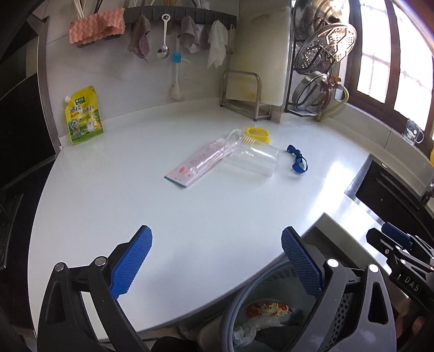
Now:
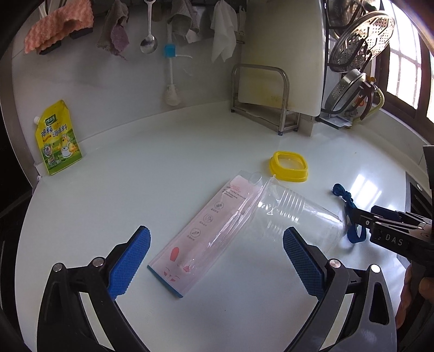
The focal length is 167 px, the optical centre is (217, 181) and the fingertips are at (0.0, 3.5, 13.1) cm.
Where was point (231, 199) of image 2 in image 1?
[215, 146]
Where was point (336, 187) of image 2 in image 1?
[289, 147]
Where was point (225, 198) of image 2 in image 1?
[212, 146]
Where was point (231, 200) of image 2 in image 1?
[215, 147]
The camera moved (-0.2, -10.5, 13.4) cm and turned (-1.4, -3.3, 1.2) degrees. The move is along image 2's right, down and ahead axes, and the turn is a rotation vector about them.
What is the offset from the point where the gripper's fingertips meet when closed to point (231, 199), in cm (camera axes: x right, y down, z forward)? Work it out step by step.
In image 1: (215, 146)
Lens distortion: small
With the camera's turn undone = (215, 146) rotated by (1.4, 3.3, -1.2) degrees = (224, 142)
Parallax in y = 142 - 199 = -57 px
Pixels from centre = 142 - 181 = -39 px
Depth = (focal length * move down - pixels from centre * move ahead) / parallax = (167 * (-10.5) - (-39) * 13.4) / (-57) = (-1753.5 - (-522.6)) / (-57) = -1230.9 / (-57) = 21.6 cm
Right of the camera = (x - centre x) * depth / focal length = (231 - 217) * 21.6 / 167 = 1.8 cm
Down from the camera = (y - centre y) * depth / focal length = (199 - 181) * 21.6 / 167 = 2.3 cm
From the fingertips = (right, down, depth) - fingertips = (1.8, 2.3, 21.6) - (0.0, 3.5, 13.1) = (1.8, -1.2, 8.5) cm
Between the fingers? no
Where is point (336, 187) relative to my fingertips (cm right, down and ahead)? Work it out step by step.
In image 1: (289, 147)
Lens distortion: too large to triangulate
Depth ≈ 22.4 cm
Right of the camera ≈ 19.7 cm
Down from the camera ≈ 1.0 cm
From the fingertips = (right, down, depth) - fingertips = (19.7, 1.0, 22.4) - (0.0, 3.5, 13.1) = (19.7, -2.5, 9.3) cm
Between the fingers? no
